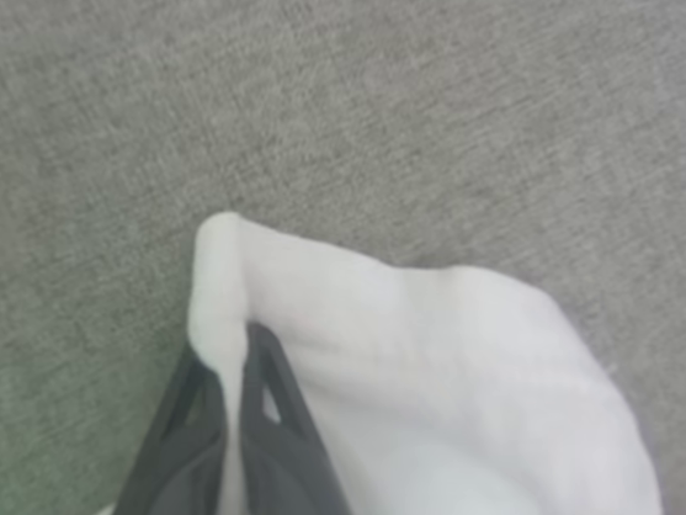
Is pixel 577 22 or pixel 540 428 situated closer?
pixel 540 428

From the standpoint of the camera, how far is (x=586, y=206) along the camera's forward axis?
12.8 cm

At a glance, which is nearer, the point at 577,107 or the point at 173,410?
the point at 173,410

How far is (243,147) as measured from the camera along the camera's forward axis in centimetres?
10.4

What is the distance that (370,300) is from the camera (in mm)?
102

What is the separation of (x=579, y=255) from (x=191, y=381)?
0.082 m

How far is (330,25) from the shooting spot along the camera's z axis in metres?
0.110

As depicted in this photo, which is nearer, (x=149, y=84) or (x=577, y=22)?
(x=149, y=84)

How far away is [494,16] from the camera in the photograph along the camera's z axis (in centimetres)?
12.1

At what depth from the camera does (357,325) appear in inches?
3.98

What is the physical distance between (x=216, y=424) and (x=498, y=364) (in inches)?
1.93

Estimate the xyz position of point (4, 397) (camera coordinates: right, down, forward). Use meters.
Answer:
(-0.054, 0.022, 0.089)

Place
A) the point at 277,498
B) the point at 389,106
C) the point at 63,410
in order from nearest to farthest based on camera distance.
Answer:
the point at 277,498 → the point at 63,410 → the point at 389,106

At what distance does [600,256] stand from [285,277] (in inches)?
2.63

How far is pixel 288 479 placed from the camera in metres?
0.071

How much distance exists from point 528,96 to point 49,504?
0.113 metres

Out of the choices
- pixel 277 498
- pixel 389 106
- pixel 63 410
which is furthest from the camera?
pixel 389 106

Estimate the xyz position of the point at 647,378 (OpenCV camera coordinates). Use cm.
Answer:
(6.3, 2.5, 13.3)

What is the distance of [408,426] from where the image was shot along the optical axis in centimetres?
10.1

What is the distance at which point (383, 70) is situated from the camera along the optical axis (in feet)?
0.371

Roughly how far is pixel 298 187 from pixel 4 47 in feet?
0.172

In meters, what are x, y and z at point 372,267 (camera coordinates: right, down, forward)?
(0.005, 0.002, 0.105)

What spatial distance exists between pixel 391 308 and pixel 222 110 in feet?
0.143
